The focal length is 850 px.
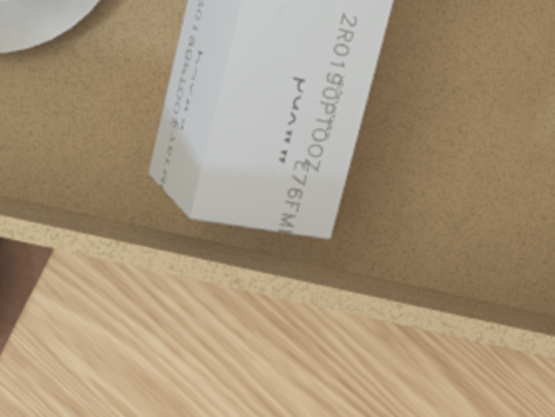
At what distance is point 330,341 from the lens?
1.654 feet

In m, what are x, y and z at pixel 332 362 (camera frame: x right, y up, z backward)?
(0.031, -0.089, -0.504)

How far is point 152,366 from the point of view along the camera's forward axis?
1.630 feet

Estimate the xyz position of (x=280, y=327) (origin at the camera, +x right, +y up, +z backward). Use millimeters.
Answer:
(2, -69, -502)

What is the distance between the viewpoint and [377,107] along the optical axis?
50.2cm

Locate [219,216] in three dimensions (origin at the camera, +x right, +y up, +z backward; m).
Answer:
(-0.025, -0.003, -0.359)

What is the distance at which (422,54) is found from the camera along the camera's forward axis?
1.653 ft

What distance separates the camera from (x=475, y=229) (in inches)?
19.88

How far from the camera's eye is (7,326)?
48.8 cm

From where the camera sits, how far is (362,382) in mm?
505

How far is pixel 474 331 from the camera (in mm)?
284

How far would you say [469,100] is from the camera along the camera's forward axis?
50.6 cm
